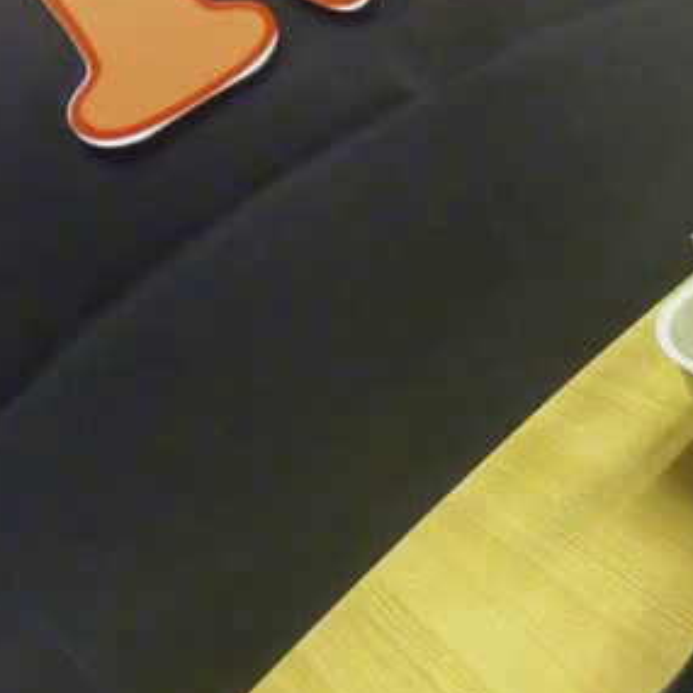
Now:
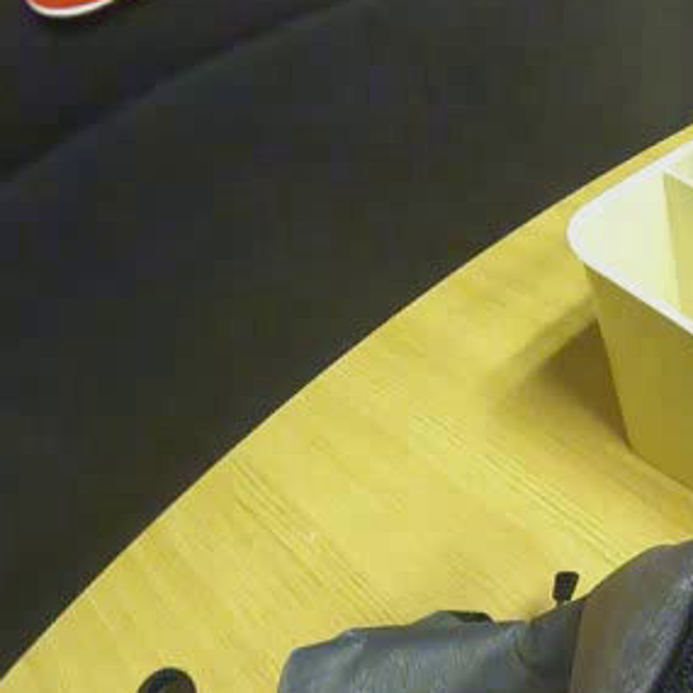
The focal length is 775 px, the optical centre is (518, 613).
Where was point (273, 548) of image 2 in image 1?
[410, 668]
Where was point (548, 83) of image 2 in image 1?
[628, 175]
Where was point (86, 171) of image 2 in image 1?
[173, 310]
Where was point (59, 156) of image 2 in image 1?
[143, 297]
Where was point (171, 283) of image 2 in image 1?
[280, 413]
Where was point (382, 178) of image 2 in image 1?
[478, 291]
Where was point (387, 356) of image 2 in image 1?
[513, 469]
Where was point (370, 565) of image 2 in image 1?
[505, 683]
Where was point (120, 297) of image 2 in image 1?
[231, 430]
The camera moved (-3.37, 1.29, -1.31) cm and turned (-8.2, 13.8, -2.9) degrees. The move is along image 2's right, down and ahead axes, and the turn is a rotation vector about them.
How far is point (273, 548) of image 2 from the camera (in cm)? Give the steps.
Match in image 1: (410, 668)
Lens distortion: too large to triangulate
Depth by eye ≈ 53.7 cm
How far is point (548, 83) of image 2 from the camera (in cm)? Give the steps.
Match in image 1: (628, 175)
Lens distortion: too large to triangulate
Depth by eye ≈ 46.4 cm
